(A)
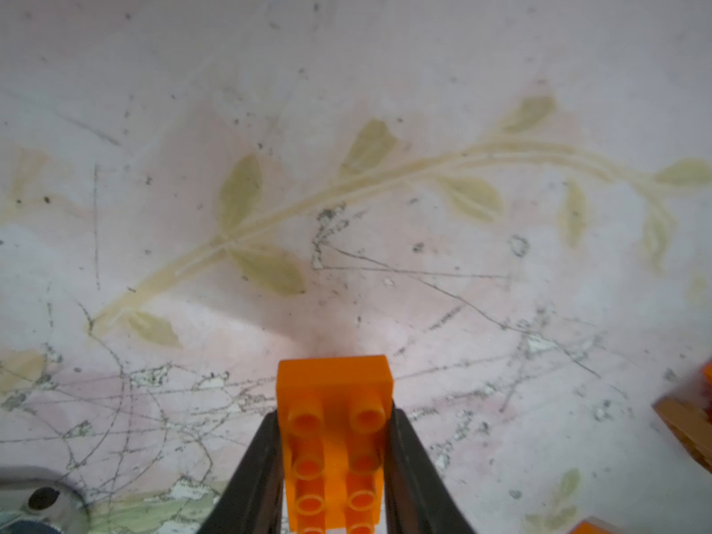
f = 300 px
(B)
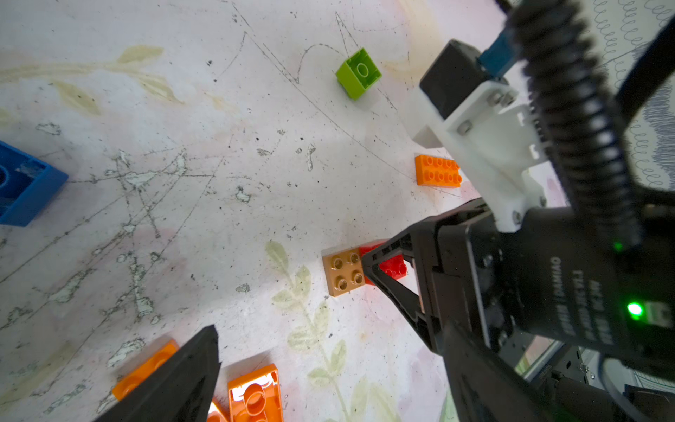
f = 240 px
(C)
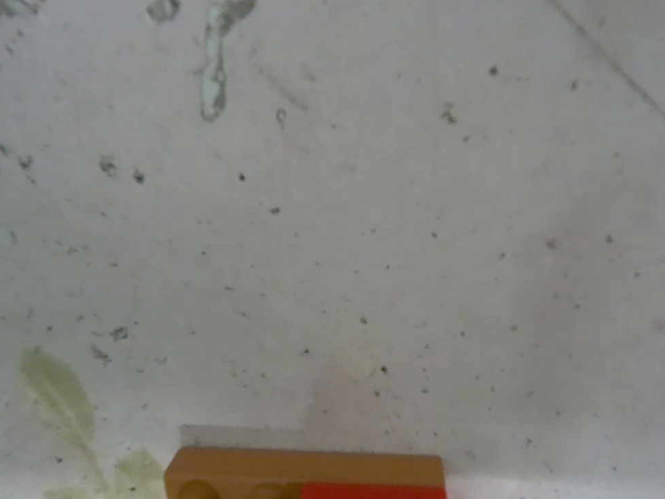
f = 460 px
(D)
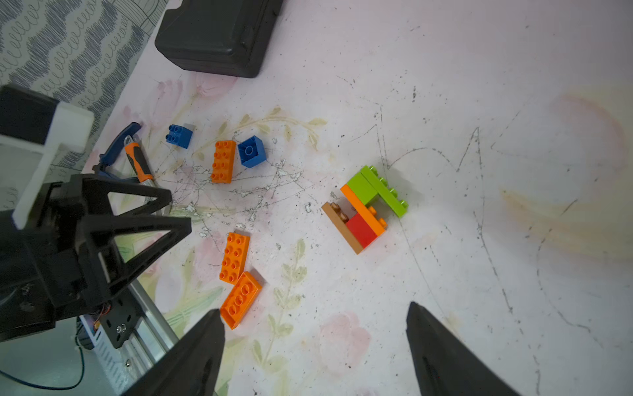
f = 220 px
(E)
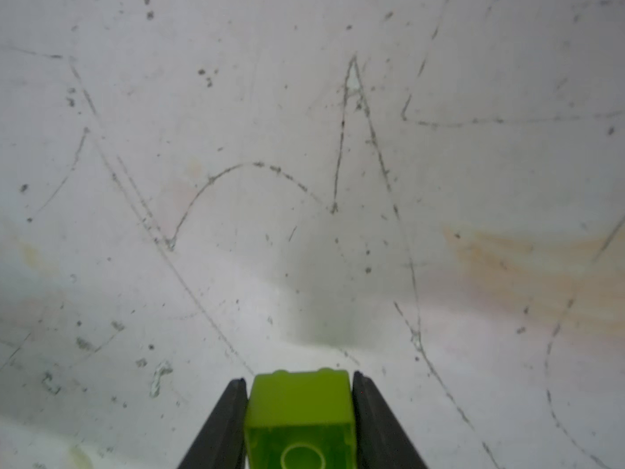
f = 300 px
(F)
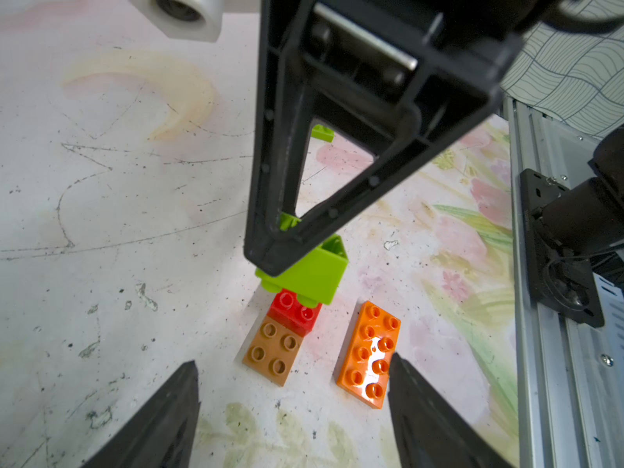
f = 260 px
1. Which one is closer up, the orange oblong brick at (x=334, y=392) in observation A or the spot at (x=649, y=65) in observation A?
The orange oblong brick at (x=334, y=392) in observation A, it seems.
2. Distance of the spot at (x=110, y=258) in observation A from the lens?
9.5 centimeters from the camera.
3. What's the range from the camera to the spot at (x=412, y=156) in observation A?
10.4 centimeters from the camera.
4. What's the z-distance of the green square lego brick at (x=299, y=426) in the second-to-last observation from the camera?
I'd estimate 8.3 centimeters.
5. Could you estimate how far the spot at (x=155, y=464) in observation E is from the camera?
Roughly 16.4 centimeters.
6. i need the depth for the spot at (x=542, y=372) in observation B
32.2 centimeters from the camera.
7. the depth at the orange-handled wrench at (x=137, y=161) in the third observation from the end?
41.9 centimeters, roughly.
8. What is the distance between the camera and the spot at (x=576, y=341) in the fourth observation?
Roughly 19.0 centimeters.
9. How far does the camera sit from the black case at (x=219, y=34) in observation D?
I'd say 31.8 centimeters.
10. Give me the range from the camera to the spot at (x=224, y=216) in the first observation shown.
9.8 centimeters, roughly.
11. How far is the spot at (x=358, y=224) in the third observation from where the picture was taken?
9.3 centimeters from the camera.
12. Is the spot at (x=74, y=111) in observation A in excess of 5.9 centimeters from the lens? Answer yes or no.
yes
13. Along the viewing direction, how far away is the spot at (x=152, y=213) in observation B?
Roughly 15.4 centimeters from the viewpoint.
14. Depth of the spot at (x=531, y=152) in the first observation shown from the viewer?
It's 11.2 centimeters away.
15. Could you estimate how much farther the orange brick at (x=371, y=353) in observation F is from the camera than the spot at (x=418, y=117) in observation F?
Roughly 13.7 centimeters farther from the camera.
